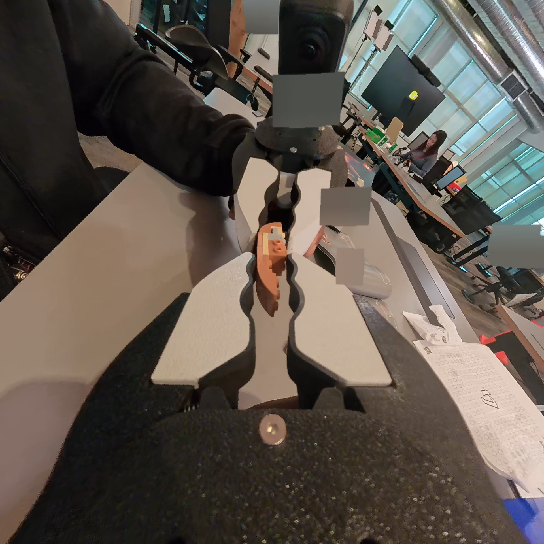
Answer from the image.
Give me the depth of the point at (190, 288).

Roughly 0.8 feet

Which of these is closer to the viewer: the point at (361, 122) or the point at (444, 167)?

The point at (444, 167)

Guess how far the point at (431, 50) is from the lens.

Roughly 16.4 feet

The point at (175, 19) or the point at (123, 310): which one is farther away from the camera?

The point at (175, 19)

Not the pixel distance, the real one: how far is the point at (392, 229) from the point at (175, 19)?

Roughly 12.6 feet

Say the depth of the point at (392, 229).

Roughly 2.3 feet

